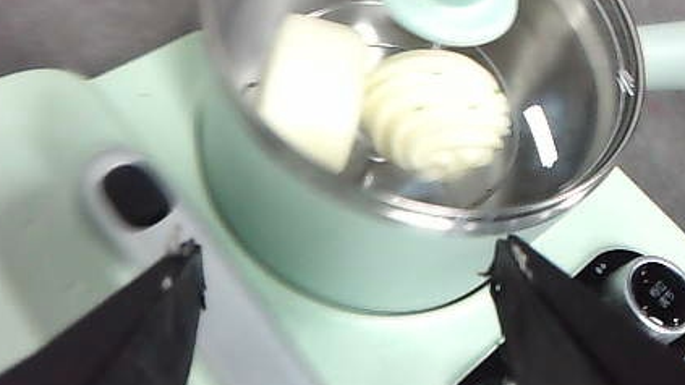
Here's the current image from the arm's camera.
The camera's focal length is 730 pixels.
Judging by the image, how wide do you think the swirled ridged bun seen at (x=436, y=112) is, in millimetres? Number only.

57

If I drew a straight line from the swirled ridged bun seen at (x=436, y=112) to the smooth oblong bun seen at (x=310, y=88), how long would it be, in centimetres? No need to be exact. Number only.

5

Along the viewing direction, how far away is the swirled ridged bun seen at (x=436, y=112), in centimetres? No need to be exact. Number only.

27

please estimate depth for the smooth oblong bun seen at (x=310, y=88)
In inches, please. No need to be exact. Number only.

10

